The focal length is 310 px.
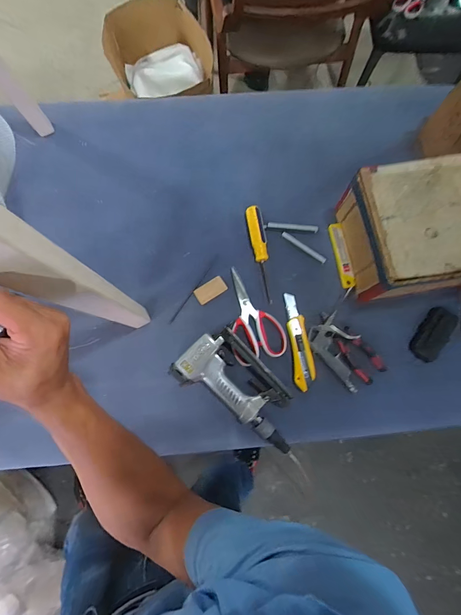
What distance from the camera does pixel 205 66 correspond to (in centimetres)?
125.4

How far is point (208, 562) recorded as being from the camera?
0.863 ft

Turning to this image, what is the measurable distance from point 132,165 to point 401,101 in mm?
656

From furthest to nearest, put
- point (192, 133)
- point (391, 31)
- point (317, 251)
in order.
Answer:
point (391, 31) → point (192, 133) → point (317, 251)

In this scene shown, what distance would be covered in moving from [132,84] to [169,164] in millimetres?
837

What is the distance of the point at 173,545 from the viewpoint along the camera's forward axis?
1.026 ft

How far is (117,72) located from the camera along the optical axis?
115.7 centimetres

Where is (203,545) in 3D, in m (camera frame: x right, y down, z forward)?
(-0.024, 0.216, 0.278)

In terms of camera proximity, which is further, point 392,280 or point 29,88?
point 29,88

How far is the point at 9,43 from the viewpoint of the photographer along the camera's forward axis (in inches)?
68.32

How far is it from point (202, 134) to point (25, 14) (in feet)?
6.703

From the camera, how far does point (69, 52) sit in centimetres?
177.6

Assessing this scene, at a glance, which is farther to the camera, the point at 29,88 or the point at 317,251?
the point at 29,88

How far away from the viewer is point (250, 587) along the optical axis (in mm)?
219

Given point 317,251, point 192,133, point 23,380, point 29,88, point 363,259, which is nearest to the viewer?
point 23,380

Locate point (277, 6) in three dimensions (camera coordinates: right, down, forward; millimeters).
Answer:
(145, -936, 955)

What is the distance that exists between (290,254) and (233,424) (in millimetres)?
351

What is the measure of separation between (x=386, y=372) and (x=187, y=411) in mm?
367

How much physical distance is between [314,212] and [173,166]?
0.345m

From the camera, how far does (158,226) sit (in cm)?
63.8

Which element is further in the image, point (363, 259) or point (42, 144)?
point (42, 144)

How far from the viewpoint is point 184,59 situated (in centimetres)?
122.5

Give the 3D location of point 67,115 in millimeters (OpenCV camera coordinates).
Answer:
(-365, -429, 687)
